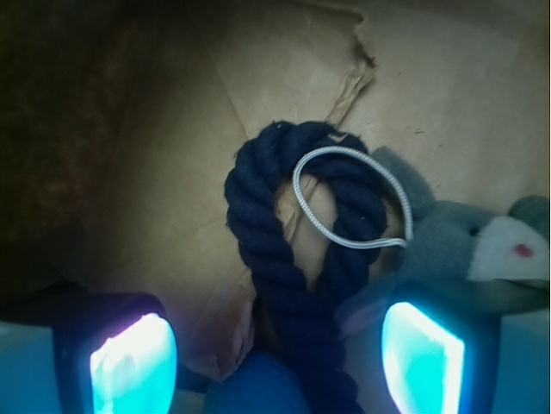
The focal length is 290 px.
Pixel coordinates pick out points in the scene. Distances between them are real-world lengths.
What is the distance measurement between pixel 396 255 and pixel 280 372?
5.6cm

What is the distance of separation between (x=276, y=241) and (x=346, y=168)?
33mm

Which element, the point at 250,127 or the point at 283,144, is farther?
the point at 250,127

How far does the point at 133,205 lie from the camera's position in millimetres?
127

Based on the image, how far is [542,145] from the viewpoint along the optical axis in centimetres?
9.2

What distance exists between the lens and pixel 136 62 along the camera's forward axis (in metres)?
0.120

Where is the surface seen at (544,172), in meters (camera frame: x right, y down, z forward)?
(0.103, -0.014, 0.093)

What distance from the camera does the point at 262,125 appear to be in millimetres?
113

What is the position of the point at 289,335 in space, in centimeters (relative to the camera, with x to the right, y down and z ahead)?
(0.9, 4.1, 9.4)

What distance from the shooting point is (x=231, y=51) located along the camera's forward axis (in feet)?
0.373

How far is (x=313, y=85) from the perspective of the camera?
108mm

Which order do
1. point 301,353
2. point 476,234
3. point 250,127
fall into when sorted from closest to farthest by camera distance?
point 476,234
point 301,353
point 250,127

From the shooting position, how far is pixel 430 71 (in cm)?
9.9

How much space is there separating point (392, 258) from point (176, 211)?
8.7 centimetres

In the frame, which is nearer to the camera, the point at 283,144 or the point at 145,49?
the point at 283,144

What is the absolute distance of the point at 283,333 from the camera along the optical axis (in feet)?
0.311

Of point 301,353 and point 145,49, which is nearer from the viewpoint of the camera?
point 301,353

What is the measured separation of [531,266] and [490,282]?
13 mm

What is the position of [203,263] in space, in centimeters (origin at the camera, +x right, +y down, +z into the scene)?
(-2.5, 2.2, 12.0)

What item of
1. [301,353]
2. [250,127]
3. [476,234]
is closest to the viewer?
[476,234]

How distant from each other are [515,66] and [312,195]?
88 mm

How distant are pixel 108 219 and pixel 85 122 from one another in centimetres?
4.4

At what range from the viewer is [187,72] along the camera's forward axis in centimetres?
11.9
